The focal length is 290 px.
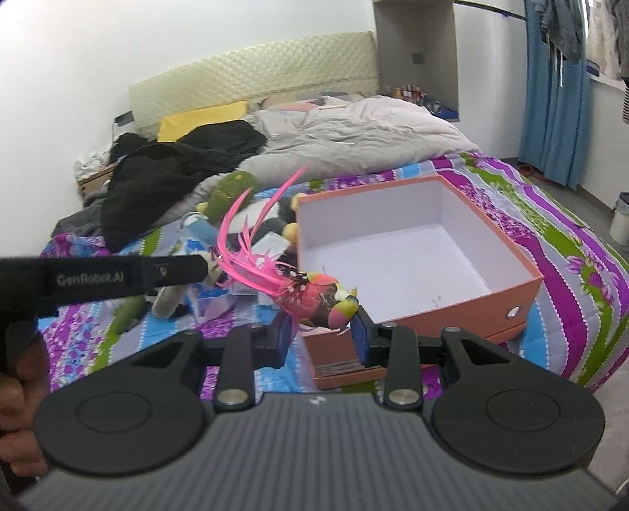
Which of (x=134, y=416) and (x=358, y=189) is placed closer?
(x=134, y=416)

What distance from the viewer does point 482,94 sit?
164.5cm

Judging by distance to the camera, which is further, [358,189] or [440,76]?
[440,76]

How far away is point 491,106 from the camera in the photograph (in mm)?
1705

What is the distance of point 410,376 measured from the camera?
0.212ft

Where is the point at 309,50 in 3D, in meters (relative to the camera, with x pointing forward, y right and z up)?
(1.713, -0.070, 1.335)

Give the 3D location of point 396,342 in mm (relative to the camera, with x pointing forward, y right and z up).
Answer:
(86, 24, -31)

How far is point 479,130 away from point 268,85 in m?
1.56

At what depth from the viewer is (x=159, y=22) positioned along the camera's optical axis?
141.5 cm

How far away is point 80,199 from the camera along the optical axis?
1553 mm

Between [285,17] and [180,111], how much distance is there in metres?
1.01

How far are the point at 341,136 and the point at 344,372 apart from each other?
0.89 m

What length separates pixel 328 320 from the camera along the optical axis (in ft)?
0.43

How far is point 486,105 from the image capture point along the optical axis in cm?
170.1

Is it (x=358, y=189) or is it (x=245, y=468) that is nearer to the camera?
(x=245, y=468)

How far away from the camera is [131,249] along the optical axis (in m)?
0.71

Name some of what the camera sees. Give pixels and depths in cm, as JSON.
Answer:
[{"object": "orange box", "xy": [464, 310], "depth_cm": 29.5}, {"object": "feathered toy bird", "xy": [314, 293], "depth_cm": 13.3}, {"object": "striped bedspread", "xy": [562, 251], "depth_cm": 46.4}]

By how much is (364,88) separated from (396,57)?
37.0 centimetres
